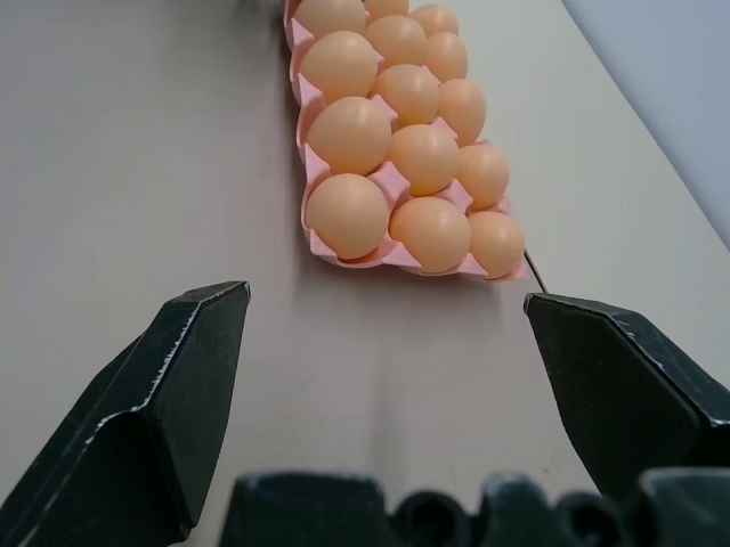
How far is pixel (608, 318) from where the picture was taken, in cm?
7.4 centimeters

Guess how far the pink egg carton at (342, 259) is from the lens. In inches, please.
8.2 inches

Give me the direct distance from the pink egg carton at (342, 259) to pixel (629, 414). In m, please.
0.150 meters

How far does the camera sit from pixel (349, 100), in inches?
8.8 inches

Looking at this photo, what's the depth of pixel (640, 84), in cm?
56.0 centimeters

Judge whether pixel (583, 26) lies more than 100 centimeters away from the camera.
no

